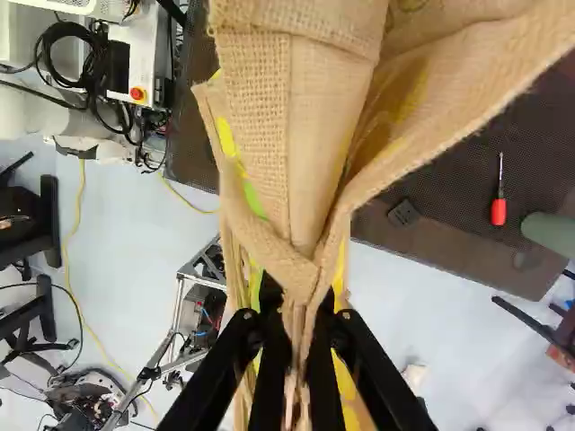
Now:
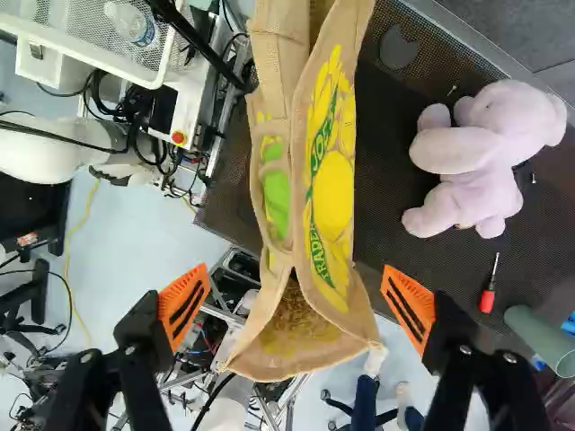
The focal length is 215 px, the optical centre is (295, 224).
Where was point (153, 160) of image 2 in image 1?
[119, 129]
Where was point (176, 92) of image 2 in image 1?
[128, 45]
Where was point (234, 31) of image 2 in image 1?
out of view
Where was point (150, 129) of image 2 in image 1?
[108, 92]
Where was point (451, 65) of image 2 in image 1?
out of view
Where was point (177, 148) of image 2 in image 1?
[140, 110]
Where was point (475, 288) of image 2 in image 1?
[484, 200]
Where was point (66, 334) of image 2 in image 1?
[79, 348]
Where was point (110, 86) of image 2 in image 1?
[66, 59]
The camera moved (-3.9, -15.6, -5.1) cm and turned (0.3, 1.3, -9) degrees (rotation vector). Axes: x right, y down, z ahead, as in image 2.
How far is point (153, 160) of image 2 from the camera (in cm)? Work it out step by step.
In image 1: (119, 129)
Lens distortion: small
With the camera's turn undone = (119, 129) rotated by (-0.3, -1.3, 9) degrees = (129, 101)
Shift in y = 101 - 160 = -59 px
Pixels from centre = 101 - 224 = -123 px
Depth = (focal length * move down - pixels from centre * move ahead) / shift = (215 * (-15.6) - (-123) * (-5.1)) / (-59) = (-3354 - 627.3) / (-59) = -3981.3 / (-59) = 67.5 cm
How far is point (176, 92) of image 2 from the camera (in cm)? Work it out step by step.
In image 1: (128, 45)
Lens distortion: too large to triangulate
Depth: about 56.8 cm
